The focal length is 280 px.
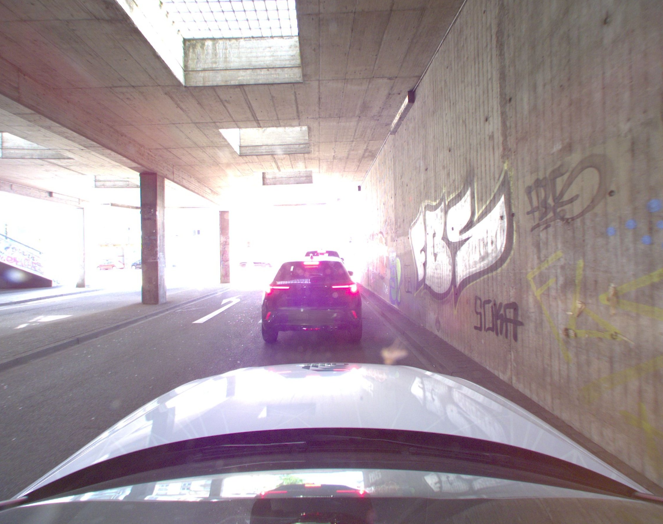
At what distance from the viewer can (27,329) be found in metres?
5.69

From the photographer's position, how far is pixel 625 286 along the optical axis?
201cm

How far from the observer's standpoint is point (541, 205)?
2.67 metres

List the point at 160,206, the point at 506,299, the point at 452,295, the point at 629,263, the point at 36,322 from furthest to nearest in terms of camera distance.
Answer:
the point at 160,206, the point at 36,322, the point at 452,295, the point at 506,299, the point at 629,263

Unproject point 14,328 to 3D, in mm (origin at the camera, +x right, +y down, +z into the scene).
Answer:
(-7190, 1491, 6211)

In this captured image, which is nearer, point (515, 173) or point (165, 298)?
point (515, 173)

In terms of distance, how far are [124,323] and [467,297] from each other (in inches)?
274

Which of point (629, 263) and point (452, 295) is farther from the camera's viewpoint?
point (452, 295)

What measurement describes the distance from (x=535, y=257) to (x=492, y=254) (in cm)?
67

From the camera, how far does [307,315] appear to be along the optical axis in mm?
4506

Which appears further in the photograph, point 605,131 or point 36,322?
point 36,322

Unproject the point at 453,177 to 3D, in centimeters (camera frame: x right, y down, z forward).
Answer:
(184, -127, 435)

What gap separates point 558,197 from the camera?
8.25ft

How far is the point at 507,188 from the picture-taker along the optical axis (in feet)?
10.3

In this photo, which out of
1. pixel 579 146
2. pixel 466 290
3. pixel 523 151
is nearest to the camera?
pixel 579 146

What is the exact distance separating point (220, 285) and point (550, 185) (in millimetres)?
14076

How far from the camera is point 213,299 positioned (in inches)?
397

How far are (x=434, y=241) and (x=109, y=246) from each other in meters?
56.7

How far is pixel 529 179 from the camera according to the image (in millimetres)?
2839

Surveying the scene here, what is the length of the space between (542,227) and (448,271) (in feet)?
6.67

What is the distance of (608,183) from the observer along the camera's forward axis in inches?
82.4

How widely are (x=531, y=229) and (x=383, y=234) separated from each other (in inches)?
252

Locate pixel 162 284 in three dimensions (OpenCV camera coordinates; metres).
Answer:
(-5.37, 0.70, 8.82)
